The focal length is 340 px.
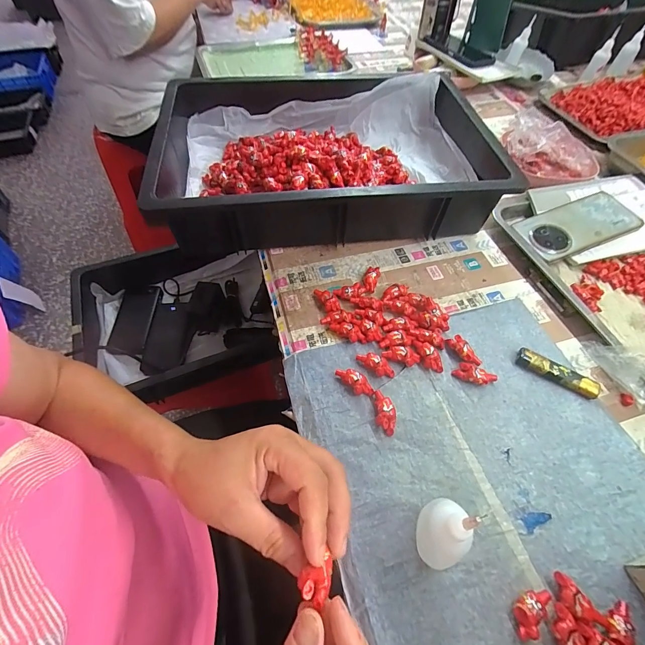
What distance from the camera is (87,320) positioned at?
701 millimetres

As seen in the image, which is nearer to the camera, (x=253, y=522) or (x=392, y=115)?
(x=253, y=522)

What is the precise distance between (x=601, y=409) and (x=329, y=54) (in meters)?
0.864

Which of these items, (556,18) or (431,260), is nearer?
(431,260)

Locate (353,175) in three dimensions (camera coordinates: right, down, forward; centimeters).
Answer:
(4.0, -19.2, 44.5)

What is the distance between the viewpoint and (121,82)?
3.089ft

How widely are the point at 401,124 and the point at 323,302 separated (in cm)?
40.0

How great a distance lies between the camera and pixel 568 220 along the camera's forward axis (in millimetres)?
470

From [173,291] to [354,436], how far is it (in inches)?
22.87

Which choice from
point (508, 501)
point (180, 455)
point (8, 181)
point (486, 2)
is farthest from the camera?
point (8, 181)

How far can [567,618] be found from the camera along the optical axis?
24.3 centimetres

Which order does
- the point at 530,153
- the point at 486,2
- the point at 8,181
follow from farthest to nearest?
1. the point at 8,181
2. the point at 486,2
3. the point at 530,153

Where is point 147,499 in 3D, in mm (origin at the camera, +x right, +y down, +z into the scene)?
(-149, 150, 289)

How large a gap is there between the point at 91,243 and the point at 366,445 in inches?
63.29

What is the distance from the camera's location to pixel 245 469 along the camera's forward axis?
226 mm

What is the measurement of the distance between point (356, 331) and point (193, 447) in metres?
0.199

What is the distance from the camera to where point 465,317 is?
1.328 feet

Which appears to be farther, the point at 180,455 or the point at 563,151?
the point at 563,151

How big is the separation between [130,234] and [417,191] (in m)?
1.419

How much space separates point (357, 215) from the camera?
0.421 metres

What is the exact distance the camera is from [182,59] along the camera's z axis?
38.59 inches

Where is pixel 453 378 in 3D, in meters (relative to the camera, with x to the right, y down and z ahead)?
(0.139, 0.059, 0.361)

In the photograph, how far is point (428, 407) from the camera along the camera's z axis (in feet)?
1.126
